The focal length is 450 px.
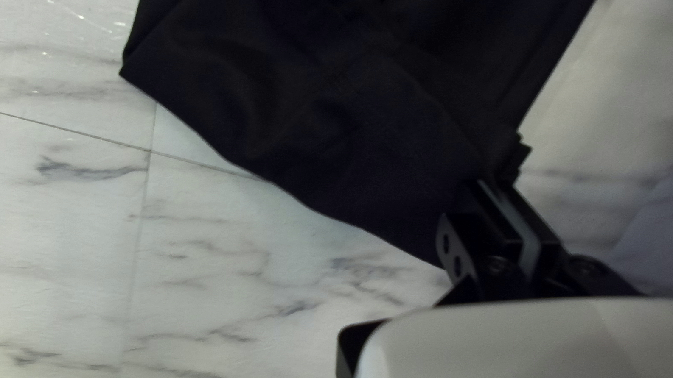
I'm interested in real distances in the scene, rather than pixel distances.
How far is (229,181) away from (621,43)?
0.764 ft

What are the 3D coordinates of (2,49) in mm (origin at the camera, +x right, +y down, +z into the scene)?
(-190, -80, 243)

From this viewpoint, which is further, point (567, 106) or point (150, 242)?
point (150, 242)

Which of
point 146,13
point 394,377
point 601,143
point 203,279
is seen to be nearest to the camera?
point 394,377

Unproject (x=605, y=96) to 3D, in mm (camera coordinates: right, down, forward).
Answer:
(151, -52, 267)

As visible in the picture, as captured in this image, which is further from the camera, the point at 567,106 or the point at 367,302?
the point at 367,302

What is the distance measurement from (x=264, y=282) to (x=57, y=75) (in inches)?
7.24

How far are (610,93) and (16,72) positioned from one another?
13.38 inches

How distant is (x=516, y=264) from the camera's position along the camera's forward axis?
0.118 meters

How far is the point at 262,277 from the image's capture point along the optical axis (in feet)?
1.016

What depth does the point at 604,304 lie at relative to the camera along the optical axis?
0.273 feet

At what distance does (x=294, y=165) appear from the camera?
243mm

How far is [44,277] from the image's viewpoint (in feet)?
0.996

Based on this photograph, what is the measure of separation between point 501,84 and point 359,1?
0.291ft

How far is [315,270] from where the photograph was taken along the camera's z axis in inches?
12.15

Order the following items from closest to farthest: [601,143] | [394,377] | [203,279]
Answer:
[394,377]
[601,143]
[203,279]

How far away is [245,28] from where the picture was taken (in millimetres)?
235

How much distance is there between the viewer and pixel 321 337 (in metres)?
0.332

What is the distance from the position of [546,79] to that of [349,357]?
214 millimetres

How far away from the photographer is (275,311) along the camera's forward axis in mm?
321

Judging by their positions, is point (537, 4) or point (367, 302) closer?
point (537, 4)

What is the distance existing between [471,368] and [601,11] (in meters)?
0.245

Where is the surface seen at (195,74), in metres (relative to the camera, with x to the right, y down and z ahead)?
(-0.076, -0.062, 0.236)
